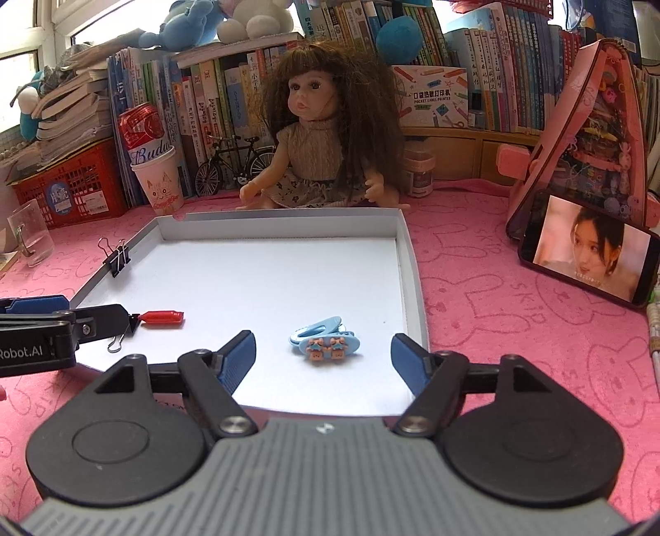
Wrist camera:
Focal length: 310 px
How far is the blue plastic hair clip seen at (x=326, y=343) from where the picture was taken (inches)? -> 7.8 inches.
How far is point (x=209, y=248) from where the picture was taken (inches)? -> 13.1 inches.
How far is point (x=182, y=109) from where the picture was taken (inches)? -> 17.1 inches.
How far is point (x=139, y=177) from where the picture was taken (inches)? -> 15.8 inches.
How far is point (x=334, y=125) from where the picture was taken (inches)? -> 13.6 inches.
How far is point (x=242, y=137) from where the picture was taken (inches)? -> 18.5 inches.
